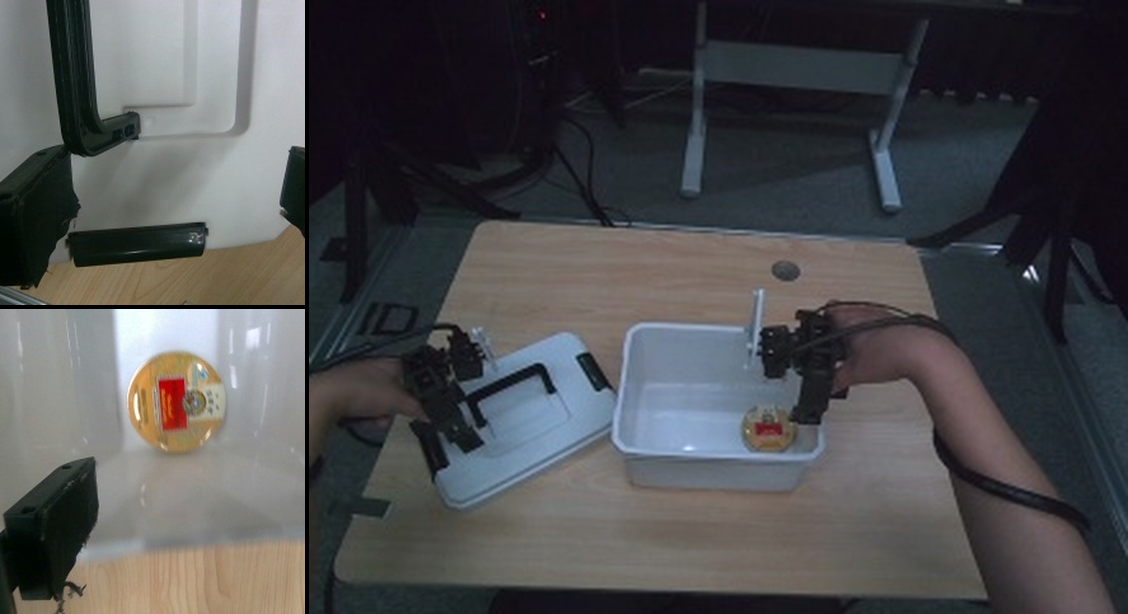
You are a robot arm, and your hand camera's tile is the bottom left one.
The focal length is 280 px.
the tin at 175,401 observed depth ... 20 centimeters.
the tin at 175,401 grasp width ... 7 centimeters.
